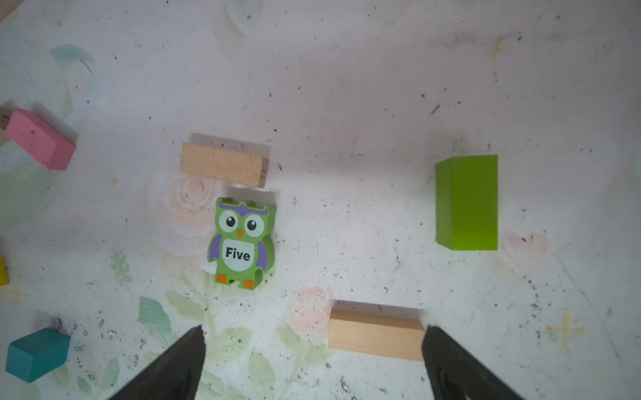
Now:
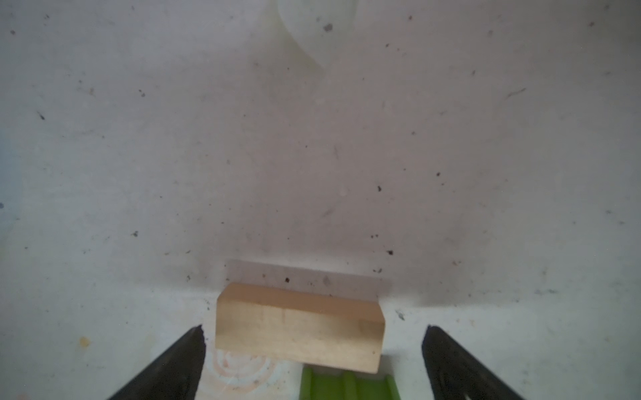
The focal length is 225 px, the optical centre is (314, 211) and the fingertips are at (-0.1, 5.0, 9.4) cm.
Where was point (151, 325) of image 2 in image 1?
[150, 171]
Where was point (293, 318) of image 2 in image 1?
[218, 154]
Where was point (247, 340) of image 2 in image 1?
[195, 166]
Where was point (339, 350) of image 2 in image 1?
[240, 172]
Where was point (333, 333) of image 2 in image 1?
[237, 162]
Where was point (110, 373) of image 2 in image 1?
[125, 200]
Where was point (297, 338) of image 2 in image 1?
[219, 165]
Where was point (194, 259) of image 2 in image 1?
[176, 132]
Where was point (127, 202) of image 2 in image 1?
[148, 101]
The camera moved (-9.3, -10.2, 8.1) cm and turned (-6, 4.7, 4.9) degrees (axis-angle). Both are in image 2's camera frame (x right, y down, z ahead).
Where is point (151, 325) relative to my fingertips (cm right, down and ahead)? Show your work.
Match in image 1: (150, 171)
Lens distortion: small
With the camera's turn undone = (150, 171) rotated by (6, -4.7, -4.9) degrees = (111, 159)
Parallax in y = 159 − 325 = -166 px
Pixels from centre = 159 − 211 = -52 px
Depth = (focal length × move down − pixels from centre × move ahead) / parallax = (225 × (-10.2) − (-52) × 8.1) / (-166) = (-2295 − (-421.2)) / (-166) = -1873.8 / (-166) = 11.3 cm
Right of the camera ≈ -8.2 cm
Down from the camera ≈ 5.4 cm
From the fingertips = (right, down, depth) − fingertips = (-8.2, 5.4, 11.3) − (-0.1, 5.0, 9.4) = (-8.1, 0.4, 1.9) cm
Between the fingers? no
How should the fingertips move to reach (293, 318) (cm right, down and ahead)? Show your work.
Match in image 1: (218, 154)
Lens distortion: small, but non-square pixels can throw off triangulation
Estimated depth ≈ 10.0 cm
Right of the camera ≈ -0.9 cm
Down from the camera ≈ 4.5 cm
From the fingertips = (right, down, depth) − fingertips = (-0.9, 4.5, 10.0) − (-0.1, 5.0, 9.4) = (-0.8, -0.5, 0.6) cm
Between the fingers? maybe
